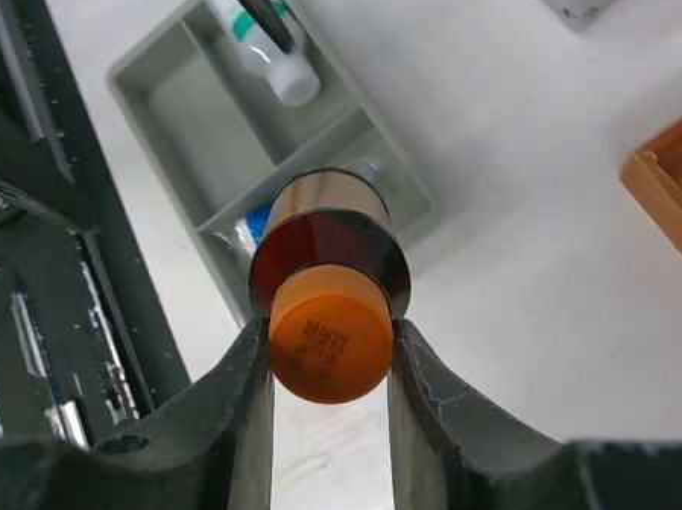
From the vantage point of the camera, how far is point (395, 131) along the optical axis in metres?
0.383

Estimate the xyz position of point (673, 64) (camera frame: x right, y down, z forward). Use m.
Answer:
(0.189, -0.108, 0.335)

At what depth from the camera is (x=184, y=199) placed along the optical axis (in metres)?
0.398

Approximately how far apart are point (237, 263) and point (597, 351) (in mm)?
224

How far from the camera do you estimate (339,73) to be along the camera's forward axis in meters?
0.365

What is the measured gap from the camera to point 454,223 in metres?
0.361

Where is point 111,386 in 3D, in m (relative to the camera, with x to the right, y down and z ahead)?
(-0.163, 0.094, 0.421)

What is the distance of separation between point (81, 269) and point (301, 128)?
0.198m

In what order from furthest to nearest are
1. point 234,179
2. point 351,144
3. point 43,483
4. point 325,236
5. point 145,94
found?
point 145,94, point 234,179, point 351,144, point 325,236, point 43,483

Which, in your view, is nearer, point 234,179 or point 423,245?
point 423,245

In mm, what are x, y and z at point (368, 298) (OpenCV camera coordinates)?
(6, 9, 127)

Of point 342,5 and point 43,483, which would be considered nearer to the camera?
point 43,483

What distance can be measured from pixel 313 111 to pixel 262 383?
326 millimetres

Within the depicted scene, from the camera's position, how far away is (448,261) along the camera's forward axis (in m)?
0.359

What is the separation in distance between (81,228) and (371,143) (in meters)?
0.228

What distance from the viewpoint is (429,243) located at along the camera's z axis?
36.4 cm

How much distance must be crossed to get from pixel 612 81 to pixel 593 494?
36.0 centimetres

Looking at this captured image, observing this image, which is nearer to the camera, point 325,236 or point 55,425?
point 325,236

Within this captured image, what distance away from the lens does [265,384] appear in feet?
0.325

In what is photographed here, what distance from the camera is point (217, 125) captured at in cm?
42.7

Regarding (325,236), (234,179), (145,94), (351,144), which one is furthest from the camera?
(145,94)

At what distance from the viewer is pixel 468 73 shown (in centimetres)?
37.3
